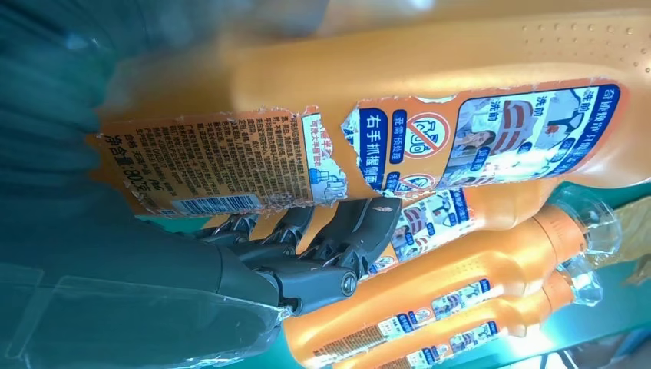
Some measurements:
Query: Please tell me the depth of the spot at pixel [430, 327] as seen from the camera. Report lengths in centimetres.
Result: about 33.7 centimetres
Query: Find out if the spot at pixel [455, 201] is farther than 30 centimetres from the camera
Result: no
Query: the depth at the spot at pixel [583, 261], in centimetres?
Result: about 36.3 centimetres
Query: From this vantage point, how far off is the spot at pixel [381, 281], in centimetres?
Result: about 27.8 centimetres
